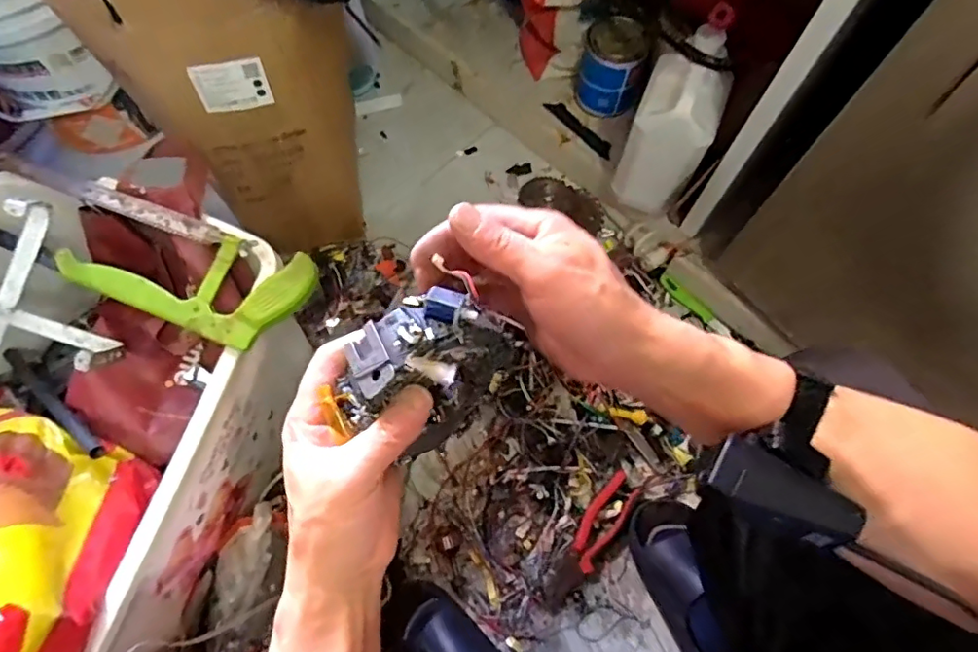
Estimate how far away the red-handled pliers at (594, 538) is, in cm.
75.4
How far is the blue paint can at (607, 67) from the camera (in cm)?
91.5
